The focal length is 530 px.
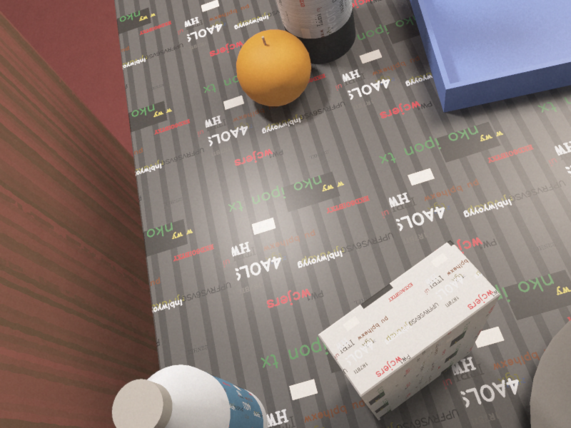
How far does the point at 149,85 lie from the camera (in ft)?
2.06

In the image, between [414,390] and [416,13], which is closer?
[414,390]

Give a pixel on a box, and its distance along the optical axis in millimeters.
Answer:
(412, 329), 280 millimeters

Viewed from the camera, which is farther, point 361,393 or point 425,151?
point 425,151

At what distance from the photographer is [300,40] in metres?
0.56

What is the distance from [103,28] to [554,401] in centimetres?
207.3

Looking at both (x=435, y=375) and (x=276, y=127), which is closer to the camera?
(x=435, y=375)

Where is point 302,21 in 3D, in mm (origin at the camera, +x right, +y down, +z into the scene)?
(17, -193, 531)

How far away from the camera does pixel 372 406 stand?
33.3 cm

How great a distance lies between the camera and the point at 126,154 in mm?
1346

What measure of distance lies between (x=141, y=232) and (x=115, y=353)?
37.7cm

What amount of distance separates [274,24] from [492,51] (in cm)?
24.6

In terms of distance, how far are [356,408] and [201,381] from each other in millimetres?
154

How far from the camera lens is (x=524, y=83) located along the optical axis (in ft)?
1.64

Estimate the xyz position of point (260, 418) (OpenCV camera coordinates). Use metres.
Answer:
(-0.020, 0.162, 0.422)

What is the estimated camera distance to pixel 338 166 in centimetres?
52.8

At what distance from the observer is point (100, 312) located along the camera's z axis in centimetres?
96.0

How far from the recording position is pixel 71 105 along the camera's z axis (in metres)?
1.11
